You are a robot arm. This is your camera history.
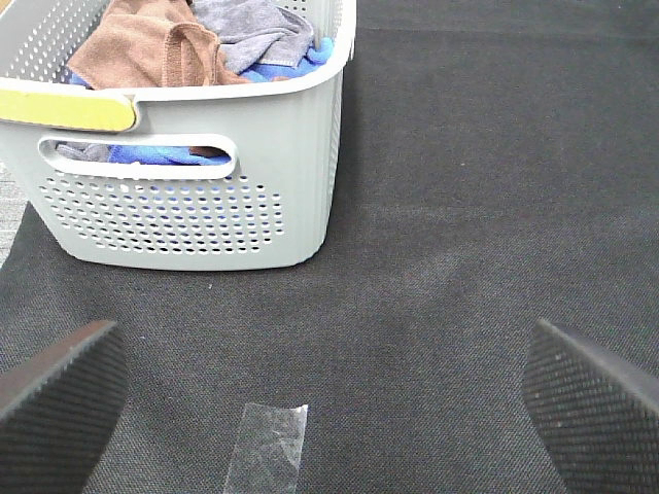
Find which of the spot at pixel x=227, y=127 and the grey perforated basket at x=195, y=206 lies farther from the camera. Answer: The grey perforated basket at x=195, y=206, I'd say.
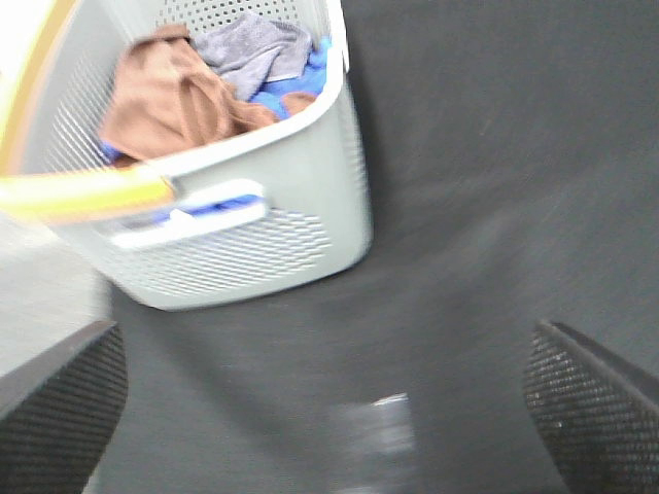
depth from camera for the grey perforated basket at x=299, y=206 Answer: Roughly 36.0 centimetres.
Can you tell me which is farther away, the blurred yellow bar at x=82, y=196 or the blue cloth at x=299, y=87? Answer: That would be the blue cloth.
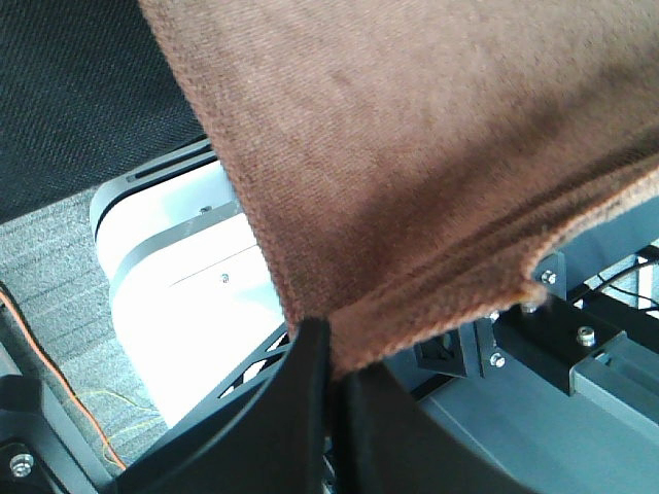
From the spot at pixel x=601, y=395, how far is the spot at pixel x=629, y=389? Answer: Best guess: 1.4 centimetres.
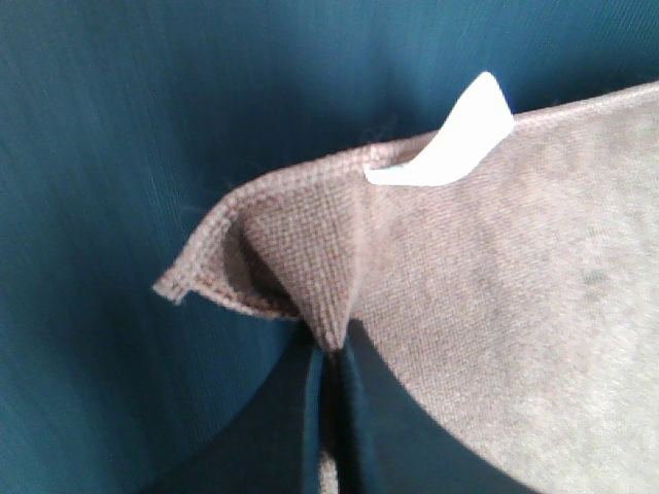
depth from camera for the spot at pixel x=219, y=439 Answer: Around 7.0 centimetres.
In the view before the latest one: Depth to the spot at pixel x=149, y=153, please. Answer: It's roughly 23.5 centimetres from the lens.
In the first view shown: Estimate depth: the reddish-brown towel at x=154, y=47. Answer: The reddish-brown towel at x=154, y=47 sits about 45.2 centimetres away.
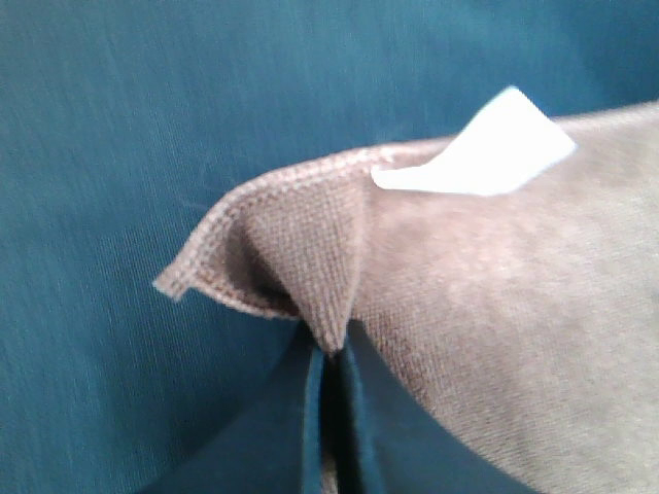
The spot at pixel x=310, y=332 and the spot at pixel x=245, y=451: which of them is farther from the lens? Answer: It would be the spot at pixel x=310, y=332.
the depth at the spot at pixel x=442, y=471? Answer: 6.3 centimetres from the camera.
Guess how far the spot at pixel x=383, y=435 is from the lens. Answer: Depth: 7.2 centimetres.
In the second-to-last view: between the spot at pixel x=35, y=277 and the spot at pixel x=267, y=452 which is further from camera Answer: the spot at pixel x=35, y=277
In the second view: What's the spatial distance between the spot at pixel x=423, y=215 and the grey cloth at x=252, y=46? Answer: About 28.9 centimetres, straight-line.
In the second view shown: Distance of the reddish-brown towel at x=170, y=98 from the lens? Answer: The reddish-brown towel at x=170, y=98 sits about 48.0 centimetres away.
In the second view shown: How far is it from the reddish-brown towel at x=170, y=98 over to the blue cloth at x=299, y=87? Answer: I'd say 13.8 centimetres.
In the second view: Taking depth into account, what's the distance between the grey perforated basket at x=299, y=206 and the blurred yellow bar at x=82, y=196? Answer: Roughly 13.8 centimetres.
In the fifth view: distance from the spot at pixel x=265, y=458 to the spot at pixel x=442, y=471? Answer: About 2.2 centimetres.
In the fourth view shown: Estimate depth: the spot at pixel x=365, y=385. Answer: About 8.7 centimetres from the camera.
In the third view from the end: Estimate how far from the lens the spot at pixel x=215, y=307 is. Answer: Looks like 48.5 centimetres.
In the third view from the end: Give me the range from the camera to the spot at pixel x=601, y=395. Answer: 27.5 centimetres.
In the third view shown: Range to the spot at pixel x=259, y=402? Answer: Somewhere near 8.2 centimetres.
